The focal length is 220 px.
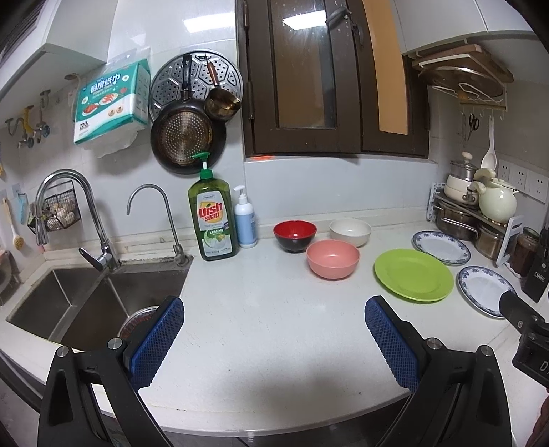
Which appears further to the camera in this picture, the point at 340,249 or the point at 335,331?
the point at 340,249

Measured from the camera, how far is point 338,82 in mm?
540

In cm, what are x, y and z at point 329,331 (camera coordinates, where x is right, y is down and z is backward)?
(10.0, 19.2, -35.2)

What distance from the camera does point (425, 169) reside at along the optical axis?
70.2 cm

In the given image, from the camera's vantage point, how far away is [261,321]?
1.269ft

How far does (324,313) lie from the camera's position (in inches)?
15.51

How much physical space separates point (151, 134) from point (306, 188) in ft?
1.660

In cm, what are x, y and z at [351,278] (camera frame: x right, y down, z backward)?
(18.4, 13.0, -49.1)

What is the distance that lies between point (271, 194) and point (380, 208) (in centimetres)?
40.6

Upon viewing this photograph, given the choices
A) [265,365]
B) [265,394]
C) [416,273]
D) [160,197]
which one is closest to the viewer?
[265,394]

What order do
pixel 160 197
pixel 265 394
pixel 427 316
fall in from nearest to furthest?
pixel 265 394, pixel 427 316, pixel 160 197

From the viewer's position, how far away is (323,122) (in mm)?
658

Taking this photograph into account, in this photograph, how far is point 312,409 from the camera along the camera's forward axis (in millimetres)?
216

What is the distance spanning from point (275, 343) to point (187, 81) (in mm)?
679

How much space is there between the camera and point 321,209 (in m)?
0.718

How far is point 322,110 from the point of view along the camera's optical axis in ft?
2.118

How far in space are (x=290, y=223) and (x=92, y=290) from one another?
67.5 cm

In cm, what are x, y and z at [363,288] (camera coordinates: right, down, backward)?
(20.1, 14.5, -45.1)

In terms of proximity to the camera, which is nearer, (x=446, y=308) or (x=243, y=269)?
(x=446, y=308)

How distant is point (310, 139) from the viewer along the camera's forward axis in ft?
2.081

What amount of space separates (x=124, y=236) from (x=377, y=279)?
823 millimetres

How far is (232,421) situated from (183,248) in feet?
1.858

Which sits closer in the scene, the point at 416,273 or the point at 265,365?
the point at 265,365
